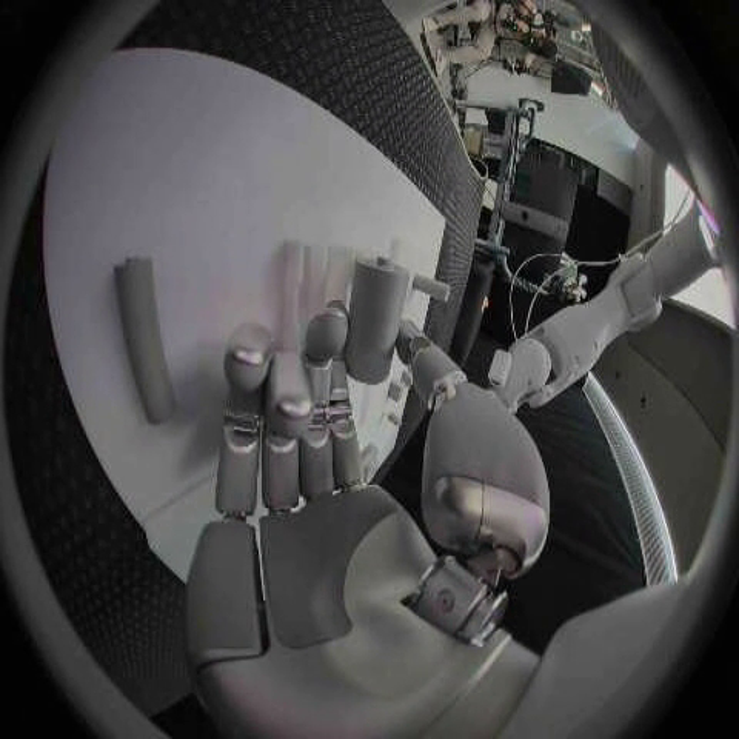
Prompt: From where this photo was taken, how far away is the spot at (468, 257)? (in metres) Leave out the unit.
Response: 0.511

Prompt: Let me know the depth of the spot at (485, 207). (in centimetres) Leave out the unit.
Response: 138.4

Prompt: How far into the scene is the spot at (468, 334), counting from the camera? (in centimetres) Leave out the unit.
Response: 135.5

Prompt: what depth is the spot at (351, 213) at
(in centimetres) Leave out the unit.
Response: 12.4

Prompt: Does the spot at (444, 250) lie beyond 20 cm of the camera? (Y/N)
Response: Y

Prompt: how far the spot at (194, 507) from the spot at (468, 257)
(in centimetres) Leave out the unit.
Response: 66.2

